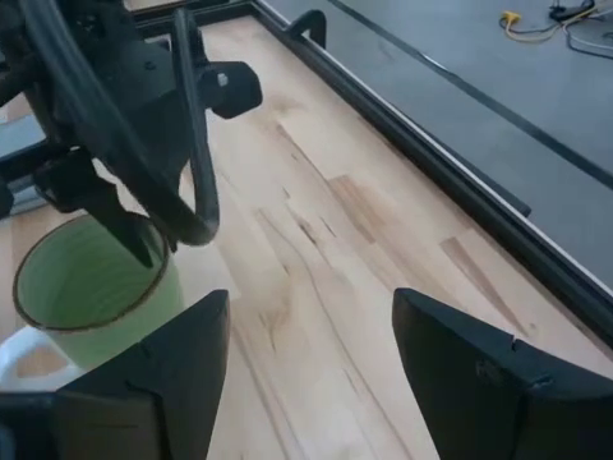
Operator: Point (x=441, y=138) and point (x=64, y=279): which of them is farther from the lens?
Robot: point (x=441, y=138)
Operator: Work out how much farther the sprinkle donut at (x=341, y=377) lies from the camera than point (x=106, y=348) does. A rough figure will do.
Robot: I don't see the sprinkle donut anywhere in the frame.
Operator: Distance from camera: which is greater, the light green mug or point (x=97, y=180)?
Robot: the light green mug
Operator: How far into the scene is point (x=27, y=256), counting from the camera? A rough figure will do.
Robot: about 23 cm
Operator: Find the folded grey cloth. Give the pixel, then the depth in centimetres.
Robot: No folded grey cloth in view, so I can't say.
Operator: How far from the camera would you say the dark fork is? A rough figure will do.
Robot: I don't see the dark fork anywhere in the frame.
